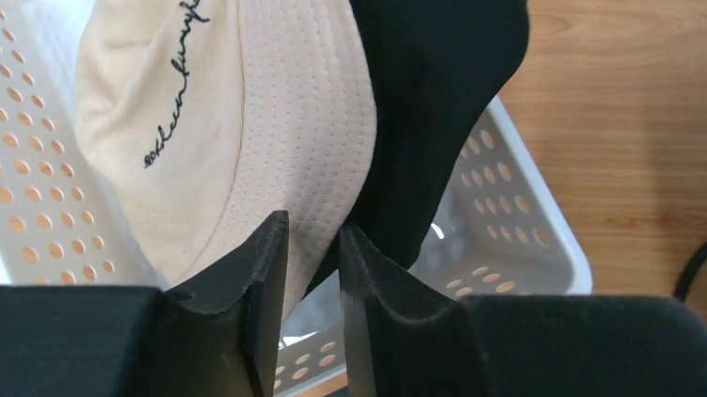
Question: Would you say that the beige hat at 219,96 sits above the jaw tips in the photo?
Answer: Yes.

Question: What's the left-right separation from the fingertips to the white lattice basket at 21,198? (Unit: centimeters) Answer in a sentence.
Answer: The left/right gap between the gripper fingers and the white lattice basket at 21,198 measures 13.7 cm left.

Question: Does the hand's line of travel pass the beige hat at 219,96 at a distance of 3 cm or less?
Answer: no

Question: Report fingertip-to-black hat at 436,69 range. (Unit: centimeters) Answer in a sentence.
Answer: The distance separating the black hat at 436,69 from the fingertips is 6.8 cm.

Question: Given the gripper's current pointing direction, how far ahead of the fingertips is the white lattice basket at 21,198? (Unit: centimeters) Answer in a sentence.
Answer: The along-axis distance from the fingertips to the white lattice basket at 21,198 works out to 2.7 cm.

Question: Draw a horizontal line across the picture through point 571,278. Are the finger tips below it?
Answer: No.

